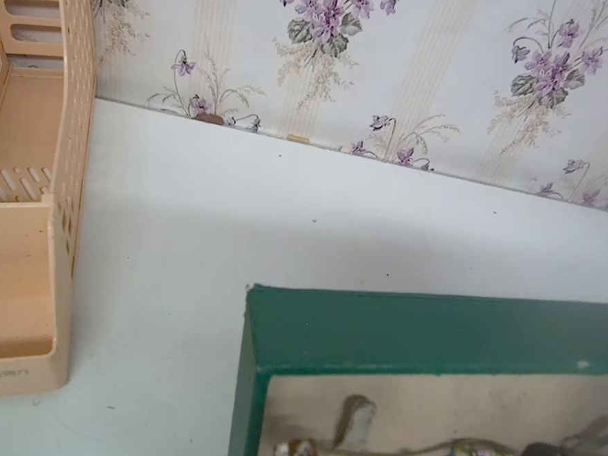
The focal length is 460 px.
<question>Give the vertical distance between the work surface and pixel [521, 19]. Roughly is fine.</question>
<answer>148 mm</answer>
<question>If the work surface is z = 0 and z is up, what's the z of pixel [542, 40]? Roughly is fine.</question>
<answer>136 mm</answer>
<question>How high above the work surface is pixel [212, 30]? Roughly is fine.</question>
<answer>72 mm</answer>
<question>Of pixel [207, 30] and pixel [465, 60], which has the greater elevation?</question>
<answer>Pixel [465, 60]</answer>
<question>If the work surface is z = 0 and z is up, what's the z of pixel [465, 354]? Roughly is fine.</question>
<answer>205 mm</answer>
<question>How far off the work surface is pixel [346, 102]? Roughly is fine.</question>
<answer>33 mm</answer>
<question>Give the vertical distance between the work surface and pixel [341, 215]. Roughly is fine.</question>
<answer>0 mm</answer>
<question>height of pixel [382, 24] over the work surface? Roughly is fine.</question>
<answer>115 mm</answer>
